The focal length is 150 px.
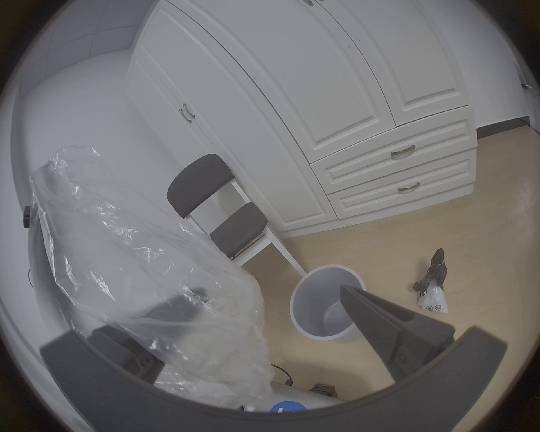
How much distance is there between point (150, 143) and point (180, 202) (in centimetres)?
62.4

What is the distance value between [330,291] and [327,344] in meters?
0.21

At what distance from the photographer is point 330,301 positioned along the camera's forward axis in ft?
1.69

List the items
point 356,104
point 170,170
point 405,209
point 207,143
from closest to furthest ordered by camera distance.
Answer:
1. point 356,104
2. point 405,209
3. point 207,143
4. point 170,170

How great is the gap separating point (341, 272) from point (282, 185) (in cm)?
52.4

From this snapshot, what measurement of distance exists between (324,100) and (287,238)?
35.02 inches

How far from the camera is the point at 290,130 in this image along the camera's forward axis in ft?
1.86

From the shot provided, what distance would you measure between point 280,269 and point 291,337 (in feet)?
1.37

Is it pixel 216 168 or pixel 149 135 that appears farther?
pixel 149 135

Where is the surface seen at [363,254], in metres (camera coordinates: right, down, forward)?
(0.451, 0.183, 0.619)

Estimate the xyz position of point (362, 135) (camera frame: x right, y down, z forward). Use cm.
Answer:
(36.2, -31.6, 47.0)

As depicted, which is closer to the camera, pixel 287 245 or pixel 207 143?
pixel 207 143

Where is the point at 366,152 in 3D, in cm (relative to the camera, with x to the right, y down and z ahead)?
(39.3, -26.1, 50.1)

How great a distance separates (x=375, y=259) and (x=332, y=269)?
0.31 m

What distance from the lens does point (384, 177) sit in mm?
537

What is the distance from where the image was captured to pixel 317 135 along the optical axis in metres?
0.54

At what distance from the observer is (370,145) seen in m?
0.47

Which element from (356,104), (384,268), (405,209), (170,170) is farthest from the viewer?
(170,170)

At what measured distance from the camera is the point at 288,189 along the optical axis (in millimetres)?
787

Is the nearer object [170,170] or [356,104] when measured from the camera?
[356,104]

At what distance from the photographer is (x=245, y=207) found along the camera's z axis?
759 mm

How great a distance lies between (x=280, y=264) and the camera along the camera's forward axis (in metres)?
0.93

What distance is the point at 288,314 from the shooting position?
621 millimetres
